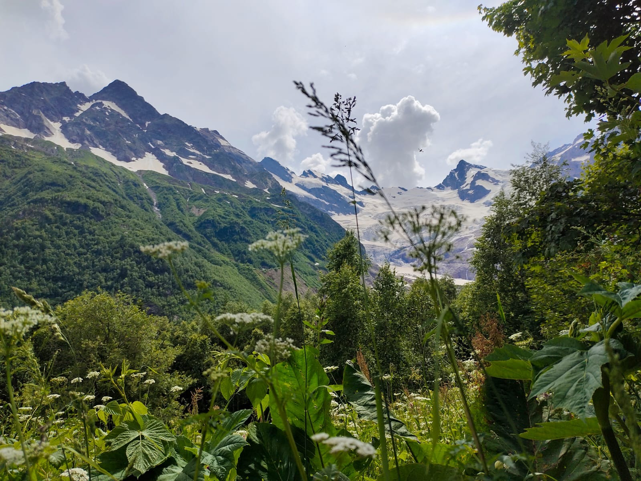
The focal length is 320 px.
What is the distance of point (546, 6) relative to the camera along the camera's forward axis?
7.02 m

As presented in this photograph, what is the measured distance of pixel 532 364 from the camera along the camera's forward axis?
3.40ft

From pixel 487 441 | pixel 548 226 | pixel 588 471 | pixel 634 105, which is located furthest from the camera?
pixel 548 226

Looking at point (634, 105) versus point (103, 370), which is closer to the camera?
point (103, 370)

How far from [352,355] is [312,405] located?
29.0 metres

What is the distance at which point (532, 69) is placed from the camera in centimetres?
803

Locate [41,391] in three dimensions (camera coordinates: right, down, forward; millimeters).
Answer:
(-1548, 838, 1771)

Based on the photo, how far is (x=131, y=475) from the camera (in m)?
1.52

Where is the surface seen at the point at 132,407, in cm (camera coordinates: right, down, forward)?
(-119, 106, 202)

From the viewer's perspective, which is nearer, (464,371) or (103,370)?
(103,370)

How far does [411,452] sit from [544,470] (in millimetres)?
543

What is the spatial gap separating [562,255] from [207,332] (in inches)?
2104

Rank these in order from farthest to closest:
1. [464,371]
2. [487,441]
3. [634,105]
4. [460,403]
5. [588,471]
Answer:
[464,371] > [460,403] > [634,105] > [487,441] > [588,471]

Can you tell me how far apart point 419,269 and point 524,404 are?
981 mm

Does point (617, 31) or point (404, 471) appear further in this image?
point (617, 31)

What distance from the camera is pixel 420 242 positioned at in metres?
1.11

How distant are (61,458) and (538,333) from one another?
2998 centimetres

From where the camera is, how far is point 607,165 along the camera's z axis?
5.45 metres

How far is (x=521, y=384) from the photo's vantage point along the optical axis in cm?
154

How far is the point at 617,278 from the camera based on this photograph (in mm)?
2500

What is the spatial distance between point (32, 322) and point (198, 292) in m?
0.68

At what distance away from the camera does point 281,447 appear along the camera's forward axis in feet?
4.81

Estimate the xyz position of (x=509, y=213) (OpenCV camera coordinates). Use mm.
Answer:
(16081, -2320, 27203)
